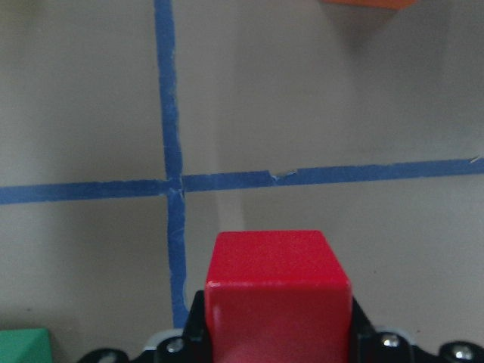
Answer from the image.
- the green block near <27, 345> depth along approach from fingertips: 2.5 cm
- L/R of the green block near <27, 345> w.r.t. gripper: Left
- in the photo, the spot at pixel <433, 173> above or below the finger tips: Above
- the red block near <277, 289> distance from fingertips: 3.9 cm
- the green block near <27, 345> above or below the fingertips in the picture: Below
